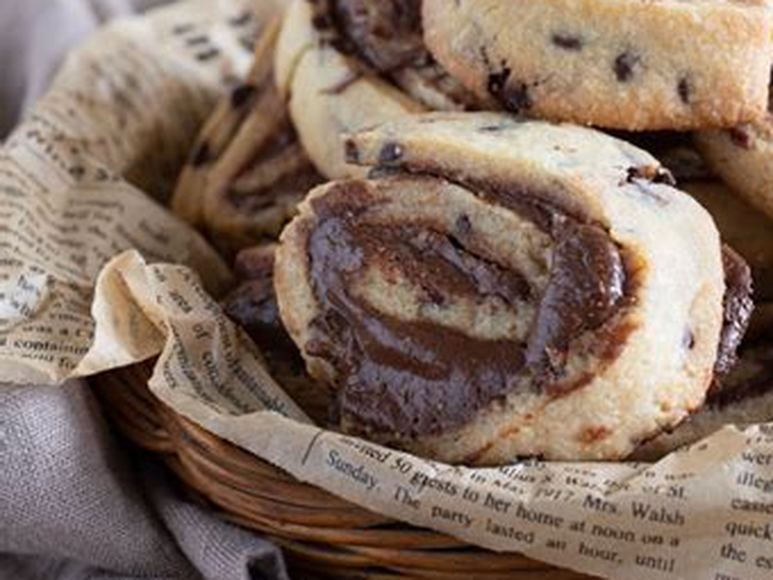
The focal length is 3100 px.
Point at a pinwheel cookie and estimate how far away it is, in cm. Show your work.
Pixel: (503, 292)
Edge pixels: (276, 264), (721, 315)
Size in the image = √((721 - 276)² + (315 - 264)²) = 448 px
Actual size ≈ 7.2 cm
Depth = focal length · actual size / size in the image = 3100 · 7.2 / 448 = 49.8 cm
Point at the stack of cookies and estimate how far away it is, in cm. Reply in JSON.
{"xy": [589, 174], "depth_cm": 50.0}
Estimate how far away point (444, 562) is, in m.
0.492
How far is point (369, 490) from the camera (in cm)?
48.5
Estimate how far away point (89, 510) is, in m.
0.521
